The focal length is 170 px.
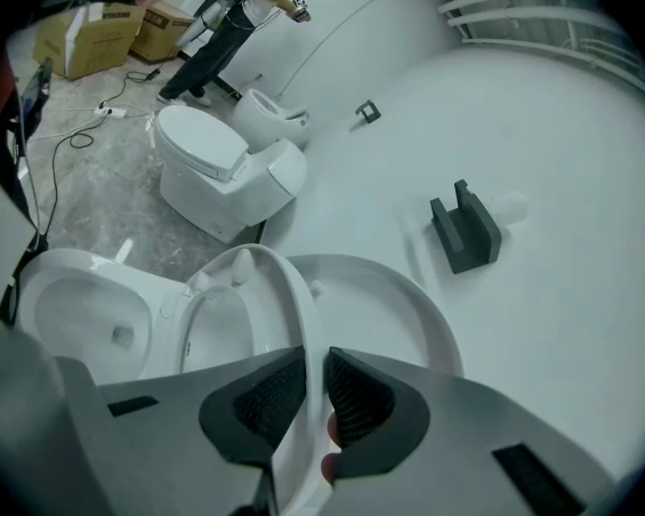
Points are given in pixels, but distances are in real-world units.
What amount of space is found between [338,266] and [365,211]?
41.0 cm

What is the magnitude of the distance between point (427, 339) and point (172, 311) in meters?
0.517

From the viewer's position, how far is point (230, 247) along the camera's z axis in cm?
100.0

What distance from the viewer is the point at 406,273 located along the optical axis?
38.6 centimetres

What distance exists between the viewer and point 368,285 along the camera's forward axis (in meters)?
0.217

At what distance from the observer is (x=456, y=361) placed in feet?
0.387

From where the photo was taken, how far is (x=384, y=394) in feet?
0.192

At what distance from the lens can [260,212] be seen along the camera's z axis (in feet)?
2.420

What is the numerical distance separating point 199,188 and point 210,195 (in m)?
0.067

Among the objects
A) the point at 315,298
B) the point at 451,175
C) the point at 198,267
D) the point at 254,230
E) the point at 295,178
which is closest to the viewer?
the point at 315,298

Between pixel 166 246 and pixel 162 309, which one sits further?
pixel 166 246

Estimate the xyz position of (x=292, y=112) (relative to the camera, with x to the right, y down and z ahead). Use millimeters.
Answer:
(-249, -1258, 1227)

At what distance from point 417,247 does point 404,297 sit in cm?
26.8

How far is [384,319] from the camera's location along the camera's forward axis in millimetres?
195

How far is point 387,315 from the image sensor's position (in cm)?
19.5

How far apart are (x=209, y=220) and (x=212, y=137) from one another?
1.418 feet

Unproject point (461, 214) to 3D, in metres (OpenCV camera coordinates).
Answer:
(0.334, -0.109, 0.344)

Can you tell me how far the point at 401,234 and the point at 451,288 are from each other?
7.81 inches

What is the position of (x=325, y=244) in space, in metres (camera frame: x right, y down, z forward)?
(0.013, -0.049, 0.640)

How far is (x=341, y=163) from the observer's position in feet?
2.905

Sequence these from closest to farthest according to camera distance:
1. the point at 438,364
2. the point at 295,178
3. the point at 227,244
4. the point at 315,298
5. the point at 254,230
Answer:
the point at 438,364 < the point at 315,298 < the point at 295,178 < the point at 227,244 < the point at 254,230

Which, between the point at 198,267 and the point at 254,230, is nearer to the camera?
the point at 198,267

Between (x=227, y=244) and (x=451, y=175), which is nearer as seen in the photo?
(x=451, y=175)
